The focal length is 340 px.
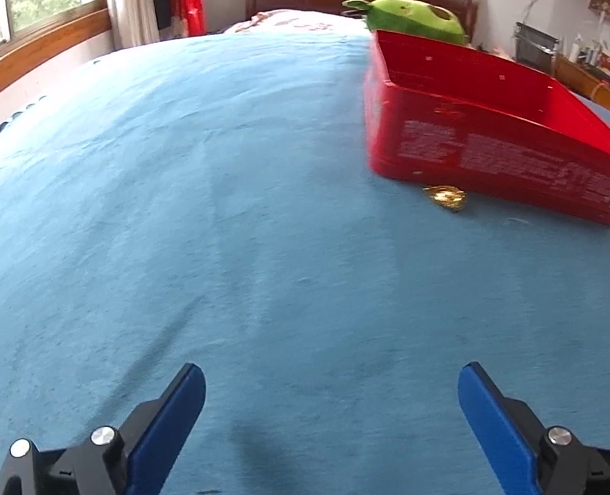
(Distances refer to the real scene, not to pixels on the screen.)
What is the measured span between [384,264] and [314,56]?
400 mm

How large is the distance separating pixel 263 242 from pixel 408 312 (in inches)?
3.34

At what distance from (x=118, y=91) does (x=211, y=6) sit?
2.54 metres

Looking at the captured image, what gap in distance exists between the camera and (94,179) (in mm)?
232

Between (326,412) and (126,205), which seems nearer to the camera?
(326,412)

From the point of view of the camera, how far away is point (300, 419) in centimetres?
12.0

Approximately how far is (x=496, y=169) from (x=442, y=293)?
0.11 m

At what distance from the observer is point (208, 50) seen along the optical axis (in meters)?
0.51

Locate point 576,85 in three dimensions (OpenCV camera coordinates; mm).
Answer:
(1943, -1278, 1652)

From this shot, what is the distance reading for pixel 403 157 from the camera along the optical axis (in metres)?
0.22

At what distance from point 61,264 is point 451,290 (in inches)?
9.11

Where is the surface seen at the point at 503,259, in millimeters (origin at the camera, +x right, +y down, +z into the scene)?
(122, 5, 181)

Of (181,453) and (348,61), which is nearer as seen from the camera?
(181,453)

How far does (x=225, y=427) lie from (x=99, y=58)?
856mm

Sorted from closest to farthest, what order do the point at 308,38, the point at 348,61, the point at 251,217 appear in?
1. the point at 251,217
2. the point at 348,61
3. the point at 308,38

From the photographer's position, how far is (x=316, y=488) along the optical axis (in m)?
0.10

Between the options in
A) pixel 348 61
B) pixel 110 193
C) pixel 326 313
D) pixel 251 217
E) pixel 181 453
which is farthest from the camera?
pixel 348 61

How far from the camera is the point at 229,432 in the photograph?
116 mm

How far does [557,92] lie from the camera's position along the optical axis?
12.11 inches

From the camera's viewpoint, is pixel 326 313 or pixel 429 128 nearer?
pixel 326 313

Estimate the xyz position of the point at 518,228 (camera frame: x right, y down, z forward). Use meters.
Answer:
(0.148, -0.016, 0.201)

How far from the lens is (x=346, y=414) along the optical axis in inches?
4.80

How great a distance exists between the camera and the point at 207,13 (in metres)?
2.19
